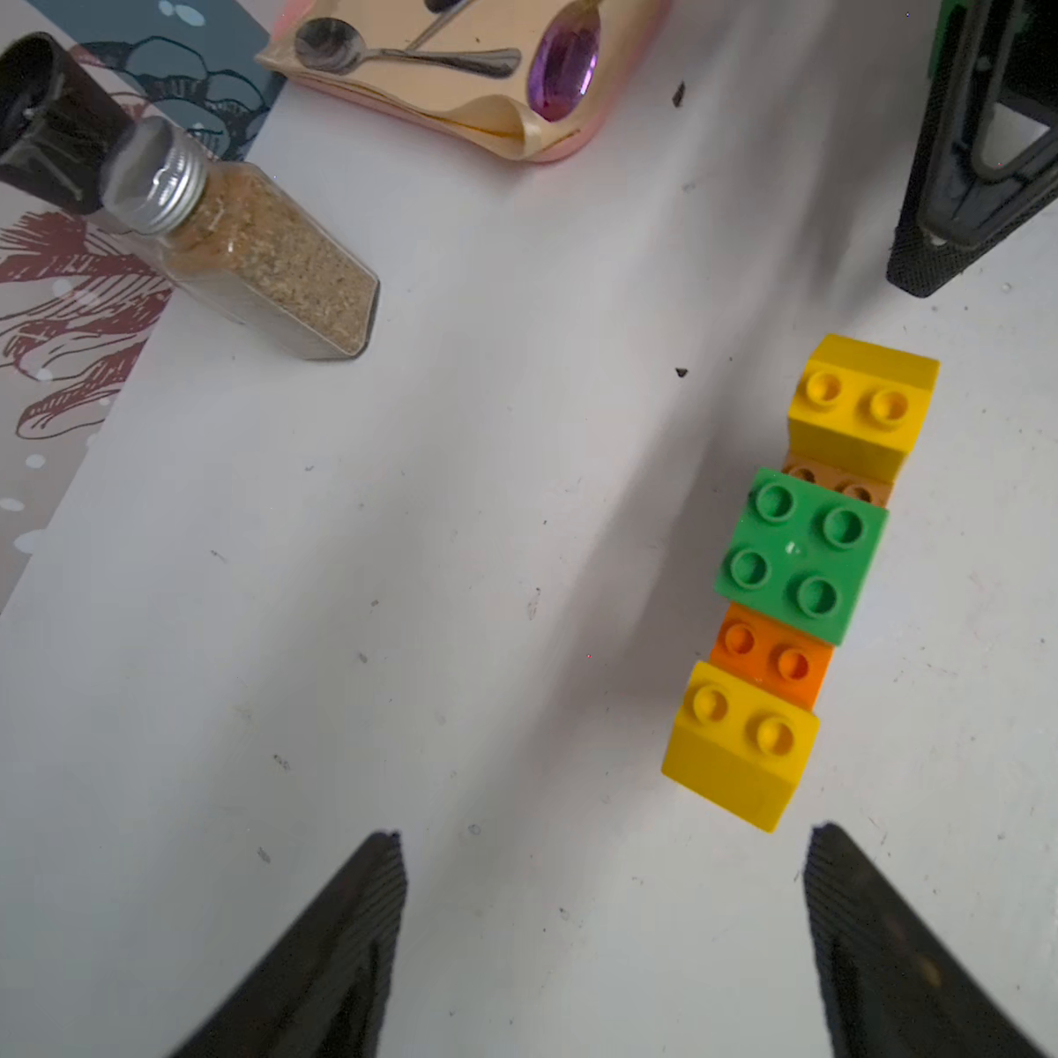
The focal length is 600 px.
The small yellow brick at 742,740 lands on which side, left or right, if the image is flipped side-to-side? left
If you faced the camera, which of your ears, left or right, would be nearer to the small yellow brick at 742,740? left
